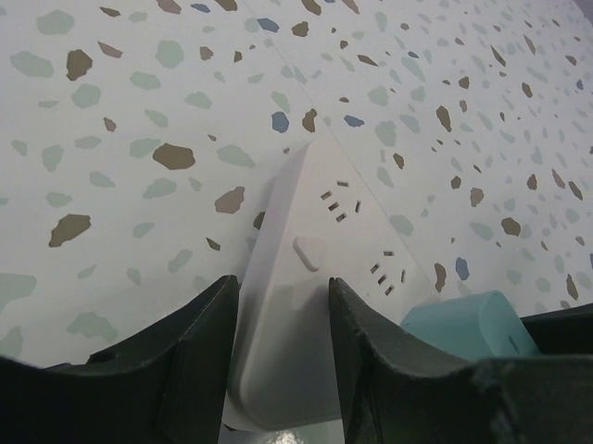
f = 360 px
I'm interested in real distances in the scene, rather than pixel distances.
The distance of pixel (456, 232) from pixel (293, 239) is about 15.5 centimeters.
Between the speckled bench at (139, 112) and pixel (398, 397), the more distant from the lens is the speckled bench at (139, 112).
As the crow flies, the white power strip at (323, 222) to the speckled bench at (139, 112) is 11.9 centimeters.
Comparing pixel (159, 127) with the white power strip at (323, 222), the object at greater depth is pixel (159, 127).
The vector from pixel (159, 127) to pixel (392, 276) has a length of 14.6 centimeters.
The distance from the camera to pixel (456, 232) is 25.6 centimeters.
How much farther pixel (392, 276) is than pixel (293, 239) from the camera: 2.5 centimeters.
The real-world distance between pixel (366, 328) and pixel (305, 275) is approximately 6.1 centimeters.
